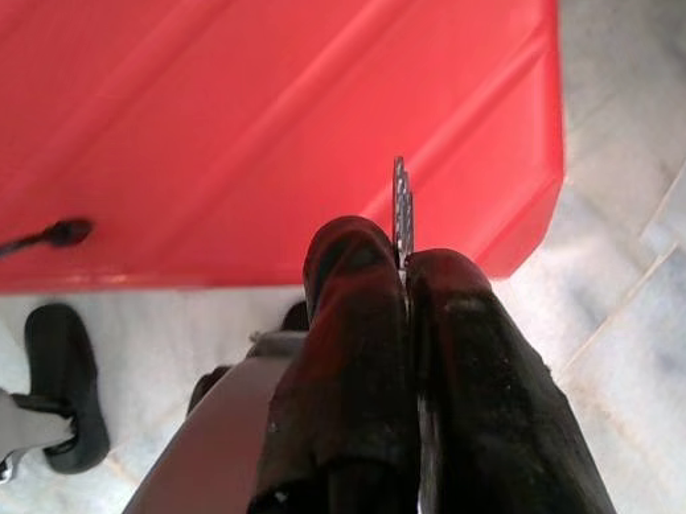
Q: What's the distance from my viewpoint to the surface at column 35, row 513?
A: 0.649m
Q: The surface at column 454, row 151 closer than 0.31m to the lens? Yes or no?
A: Yes
Q: Length of the straight line joining the red plastic stool at column 268, row 85 and the surface at column 454, row 151?
A: 0.069m
Q: Please determine whether the surface at column 532, row 299 is closer to the camera than the red plastic stool at column 268, row 85. Yes or no?
A: No
Q: ok so the surface at column 183, row 260 and the surface at column 208, row 332, which one is further away from the camera in this shot
A: The surface at column 208, row 332
Q: Find the distance between the surface at column 294, row 94 and the camera.
A: 0.188m
Q: Tell me the distance between the camera and the surface at column 662, row 375.
A: 0.627m
